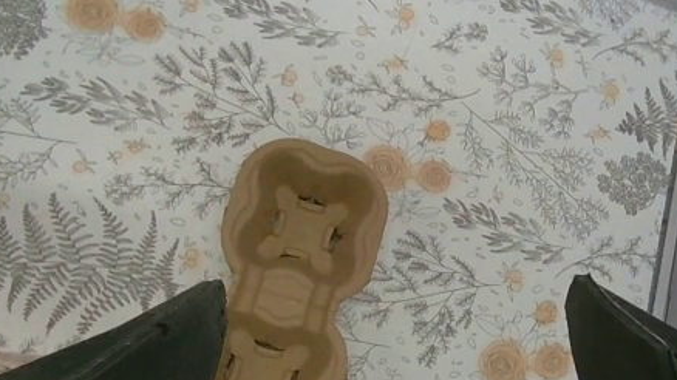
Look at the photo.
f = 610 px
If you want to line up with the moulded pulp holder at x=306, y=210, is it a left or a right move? left
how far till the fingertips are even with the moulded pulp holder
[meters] 0.212 m
